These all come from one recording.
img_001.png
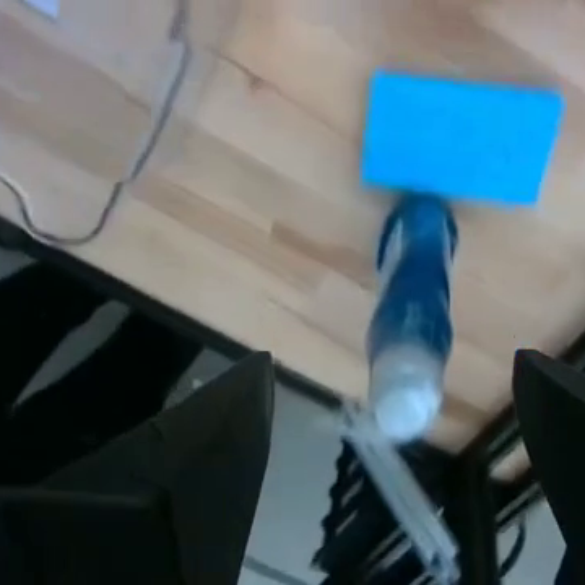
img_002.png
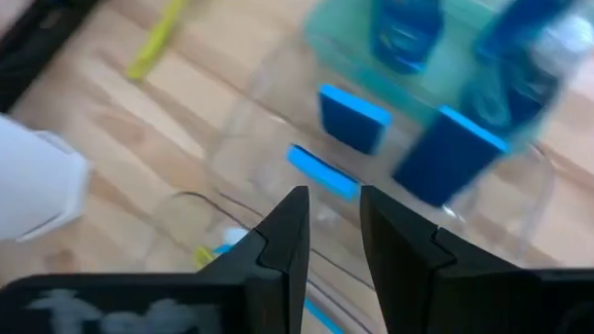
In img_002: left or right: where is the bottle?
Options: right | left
right
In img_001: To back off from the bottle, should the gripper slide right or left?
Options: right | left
left
